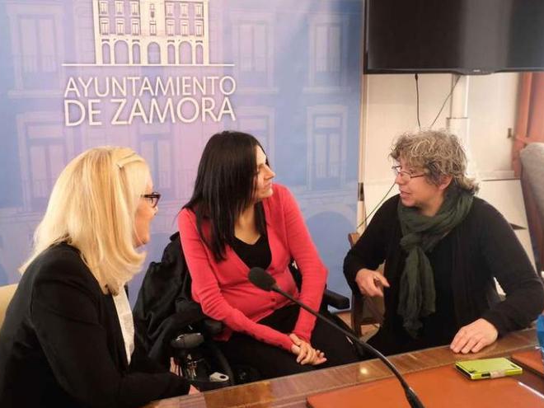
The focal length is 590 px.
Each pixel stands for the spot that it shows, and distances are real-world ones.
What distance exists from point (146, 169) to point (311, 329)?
2.94ft

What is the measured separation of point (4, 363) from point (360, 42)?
2.47 meters

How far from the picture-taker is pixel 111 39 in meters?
2.59

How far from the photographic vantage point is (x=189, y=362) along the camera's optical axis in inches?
72.0

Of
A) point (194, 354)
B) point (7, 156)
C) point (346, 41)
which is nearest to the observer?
point (194, 354)

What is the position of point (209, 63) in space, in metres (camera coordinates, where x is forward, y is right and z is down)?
(2.79, -0.30, -0.67)

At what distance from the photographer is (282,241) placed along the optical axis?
2078 mm

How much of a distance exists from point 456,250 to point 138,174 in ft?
3.48

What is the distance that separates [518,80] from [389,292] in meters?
2.31

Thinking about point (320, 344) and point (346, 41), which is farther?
point (346, 41)

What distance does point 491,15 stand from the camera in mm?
3005

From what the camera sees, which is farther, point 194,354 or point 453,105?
point 453,105

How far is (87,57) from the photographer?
8.40 ft

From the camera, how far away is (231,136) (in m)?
1.99

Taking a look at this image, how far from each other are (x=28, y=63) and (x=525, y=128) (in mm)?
2915

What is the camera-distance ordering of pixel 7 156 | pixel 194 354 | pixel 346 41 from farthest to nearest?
pixel 346 41 → pixel 7 156 → pixel 194 354

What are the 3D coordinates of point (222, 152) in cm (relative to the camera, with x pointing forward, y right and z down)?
(197, -17, -17)

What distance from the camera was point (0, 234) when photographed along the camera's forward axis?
2.54 meters

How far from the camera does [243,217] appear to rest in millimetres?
2041

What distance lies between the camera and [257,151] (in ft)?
6.54

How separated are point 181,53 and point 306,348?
154cm

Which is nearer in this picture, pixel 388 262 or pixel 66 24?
pixel 388 262

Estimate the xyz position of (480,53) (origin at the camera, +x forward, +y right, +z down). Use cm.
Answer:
(301, 105, -76)
